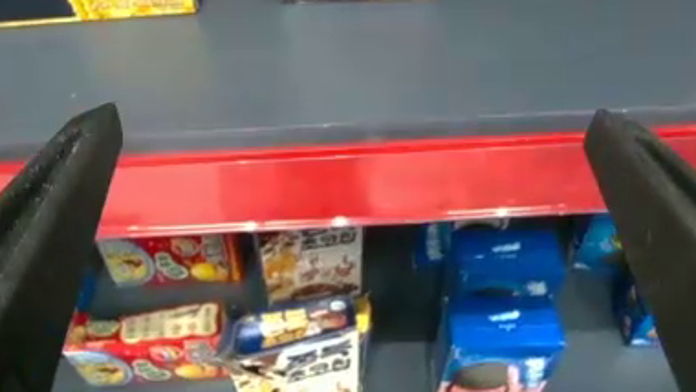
Which sits in front relative to the camera, point <508, 292> or point <605, 43>? Answer in a sentence.
Of point <508, 292> and point <605, 43>, the one in front from the camera's view is point <605, 43>.

Measured from the camera, is point <130, 279> farther than point <149, 169>? (Y/N)
Y.

In this photo, does point <22, 66> lie less than 21 centimeters from the point the shot was taken from? (Y/N)
N.

In three-dimensional space, how far apart are point <130, 279> and point <508, 292>, in centimetres? Answer in a sentence.
A string stretched from point <130, 279> to point <508, 292> would measure 42.2 centimeters.

Depth to point <541, 200>, please. [centimetres] Answer in a sentence.
Looking through the camera, point <541, 200> is about 29.7 centimeters away.

how far point <605, 43> from point <541, 200>
[centimetres] Answer in a sentence.
The 3D distance between point <605, 43> and point <541, 200> comes to 10.0 centimeters.

From this vantage point, how far off is point <206, 43>, in centimetres? Answer in a sentence.
Along the camera's viewing axis, point <206, 43> is 31.8 centimeters out.

Please compute the straight-line distance between point <22, 66> and point <206, 43>. [centimetres] Answer in a sentence.
The distance from point <22, 66> to point <206, 43> is 10.0 centimeters.

